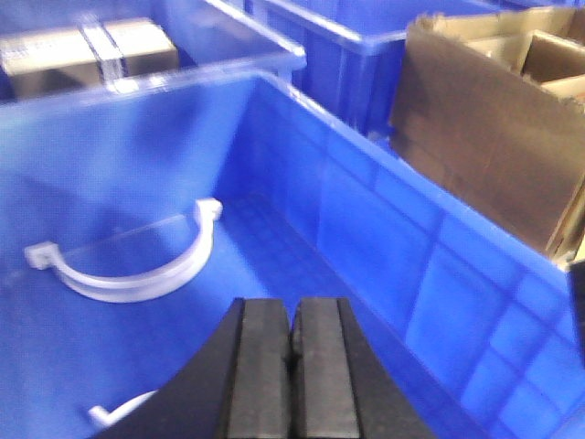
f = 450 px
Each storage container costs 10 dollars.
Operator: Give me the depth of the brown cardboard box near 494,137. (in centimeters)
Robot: 49.8
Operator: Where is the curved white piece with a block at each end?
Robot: It is inside the blue bin in front of the gripper.
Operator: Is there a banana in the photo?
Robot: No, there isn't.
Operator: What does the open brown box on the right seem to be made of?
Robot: It seems to be made of cardboard.
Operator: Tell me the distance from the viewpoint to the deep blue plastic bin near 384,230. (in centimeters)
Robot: 37.4
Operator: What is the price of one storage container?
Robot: 10 dollars
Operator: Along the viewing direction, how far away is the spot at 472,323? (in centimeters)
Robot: 31.9
